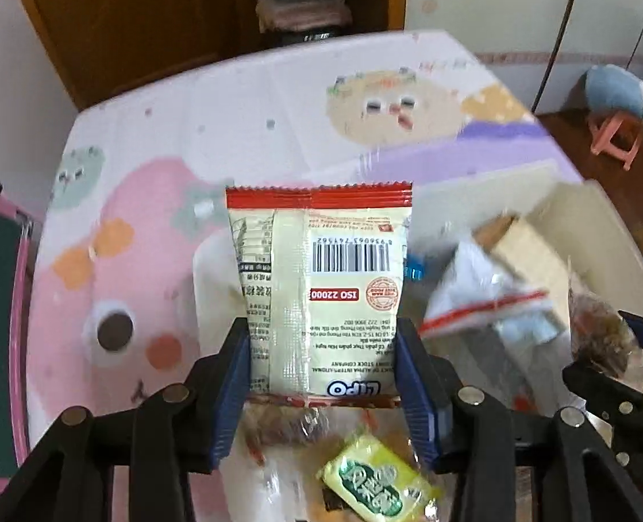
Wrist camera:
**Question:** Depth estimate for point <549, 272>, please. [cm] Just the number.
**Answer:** 24.8

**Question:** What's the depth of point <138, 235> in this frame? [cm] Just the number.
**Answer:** 33.2

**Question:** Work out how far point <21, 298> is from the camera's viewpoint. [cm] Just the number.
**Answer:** 45.7

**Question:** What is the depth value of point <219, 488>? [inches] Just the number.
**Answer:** 8.6

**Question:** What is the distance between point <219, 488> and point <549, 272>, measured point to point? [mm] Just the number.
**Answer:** 310

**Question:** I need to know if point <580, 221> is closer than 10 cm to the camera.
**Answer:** Nope

